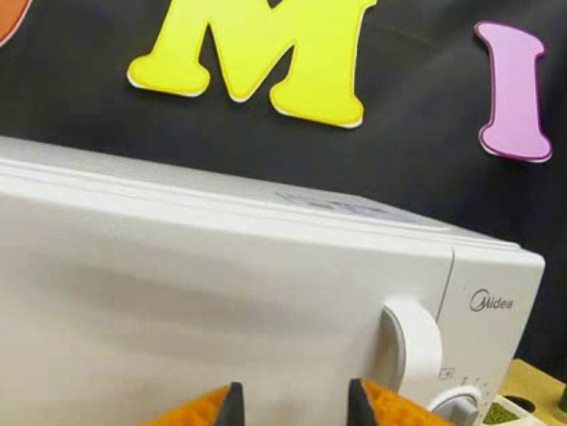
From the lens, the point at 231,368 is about 6.8 inches away.
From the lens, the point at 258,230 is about 6.7 inches away.
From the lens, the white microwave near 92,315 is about 6.0 inches away.
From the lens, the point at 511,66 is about 25.5 inches away.
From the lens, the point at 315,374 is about 7.3 inches away.
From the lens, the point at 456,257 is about 7.8 inches away.
